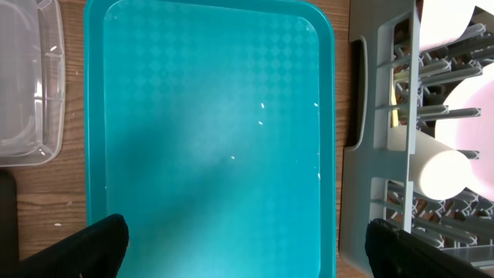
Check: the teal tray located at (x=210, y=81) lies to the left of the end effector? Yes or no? yes
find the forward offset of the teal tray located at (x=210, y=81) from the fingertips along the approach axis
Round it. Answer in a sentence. Ignoring sideways offset, the teal tray located at (x=210, y=81) is ahead of the fingertips along the tool axis by 9 inches.
